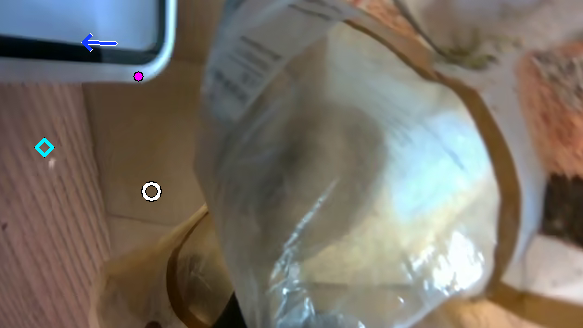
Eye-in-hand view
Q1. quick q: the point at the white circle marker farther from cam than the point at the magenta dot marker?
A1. Yes

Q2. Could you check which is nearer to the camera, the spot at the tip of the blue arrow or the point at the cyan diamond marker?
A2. The spot at the tip of the blue arrow

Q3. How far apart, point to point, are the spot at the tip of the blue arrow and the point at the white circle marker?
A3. About 17.3 centimeters

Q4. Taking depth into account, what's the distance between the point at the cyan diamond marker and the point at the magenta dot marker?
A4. About 10.1 centimeters

